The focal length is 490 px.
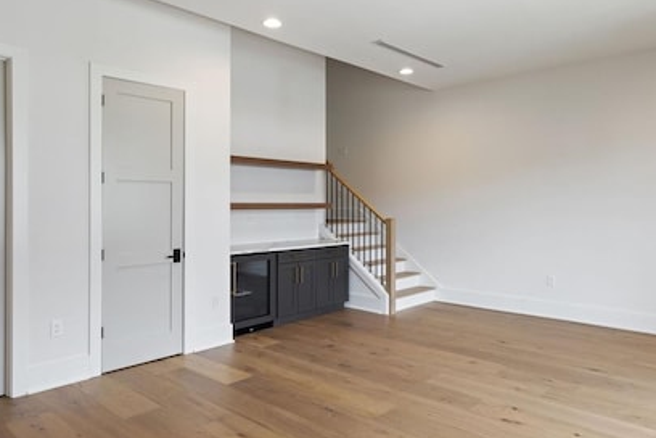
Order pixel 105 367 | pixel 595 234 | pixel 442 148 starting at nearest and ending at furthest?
pixel 105 367 → pixel 595 234 → pixel 442 148

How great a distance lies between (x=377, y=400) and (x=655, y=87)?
432 cm

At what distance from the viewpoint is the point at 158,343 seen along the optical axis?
4.25 metres

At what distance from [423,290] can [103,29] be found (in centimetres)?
478

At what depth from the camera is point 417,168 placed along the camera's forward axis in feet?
23.1

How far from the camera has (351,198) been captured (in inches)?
294

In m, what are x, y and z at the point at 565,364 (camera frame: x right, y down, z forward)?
(2.02, 1.24, 4.03)

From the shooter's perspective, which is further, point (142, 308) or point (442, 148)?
point (442, 148)

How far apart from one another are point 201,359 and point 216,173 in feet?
5.57

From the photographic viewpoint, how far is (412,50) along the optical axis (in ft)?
16.4

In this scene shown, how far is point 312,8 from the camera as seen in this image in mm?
3981

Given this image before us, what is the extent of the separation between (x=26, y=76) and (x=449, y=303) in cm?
529

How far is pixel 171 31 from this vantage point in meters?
4.30

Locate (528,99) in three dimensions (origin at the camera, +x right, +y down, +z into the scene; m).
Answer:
(2.48, -1.48, 5.89)

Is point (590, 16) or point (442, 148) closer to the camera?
point (590, 16)

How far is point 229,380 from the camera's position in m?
3.75

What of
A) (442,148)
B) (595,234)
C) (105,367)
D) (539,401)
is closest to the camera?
(539,401)

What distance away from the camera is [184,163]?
4.41 metres

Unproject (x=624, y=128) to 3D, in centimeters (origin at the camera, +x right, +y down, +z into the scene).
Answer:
(322, -98, 513)

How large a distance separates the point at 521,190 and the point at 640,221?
53.3 inches

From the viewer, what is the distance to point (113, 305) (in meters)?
3.98

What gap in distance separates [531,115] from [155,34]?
431cm
